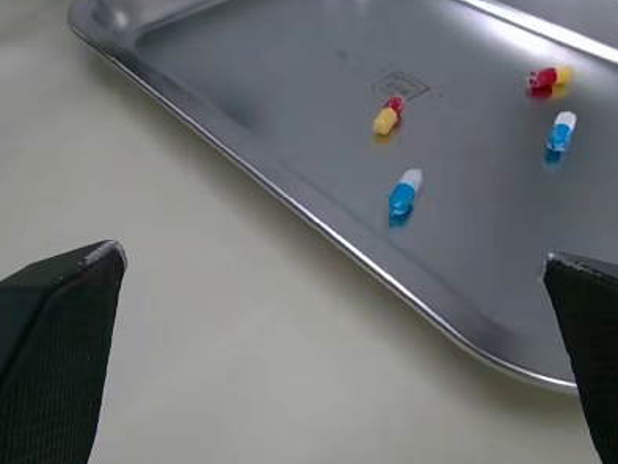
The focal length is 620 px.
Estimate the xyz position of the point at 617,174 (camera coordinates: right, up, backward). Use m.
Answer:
(0.115, 0.021, -0.231)

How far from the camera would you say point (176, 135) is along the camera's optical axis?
259 millimetres

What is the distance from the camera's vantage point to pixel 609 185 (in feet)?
0.74

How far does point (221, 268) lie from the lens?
0.677ft

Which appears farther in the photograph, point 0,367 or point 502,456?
point 502,456

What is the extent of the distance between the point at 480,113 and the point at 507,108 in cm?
1.2

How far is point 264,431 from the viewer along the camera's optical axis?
16.5 centimetres

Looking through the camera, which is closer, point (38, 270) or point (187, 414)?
point (38, 270)

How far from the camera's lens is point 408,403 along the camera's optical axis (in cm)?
17.0

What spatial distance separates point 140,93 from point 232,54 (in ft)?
0.17

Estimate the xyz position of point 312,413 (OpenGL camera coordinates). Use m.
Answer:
(0.001, -0.050, -0.169)

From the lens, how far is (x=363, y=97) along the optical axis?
0.27 m

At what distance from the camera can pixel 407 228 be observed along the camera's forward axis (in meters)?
0.22

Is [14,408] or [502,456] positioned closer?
[14,408]

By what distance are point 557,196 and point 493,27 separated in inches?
4.93

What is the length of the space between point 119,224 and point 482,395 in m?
0.14

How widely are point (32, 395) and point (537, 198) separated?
197 mm

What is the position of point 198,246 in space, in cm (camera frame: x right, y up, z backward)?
(-3.9, -0.5, -21.4)

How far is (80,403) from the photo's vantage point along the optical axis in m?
0.08

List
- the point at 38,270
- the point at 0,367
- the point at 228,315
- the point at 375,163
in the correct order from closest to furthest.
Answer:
the point at 0,367 < the point at 38,270 < the point at 228,315 < the point at 375,163

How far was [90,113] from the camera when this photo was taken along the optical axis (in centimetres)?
27.4

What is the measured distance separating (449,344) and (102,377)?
11.7 centimetres

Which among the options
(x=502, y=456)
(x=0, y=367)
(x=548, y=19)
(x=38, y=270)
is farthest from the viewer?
(x=548, y=19)
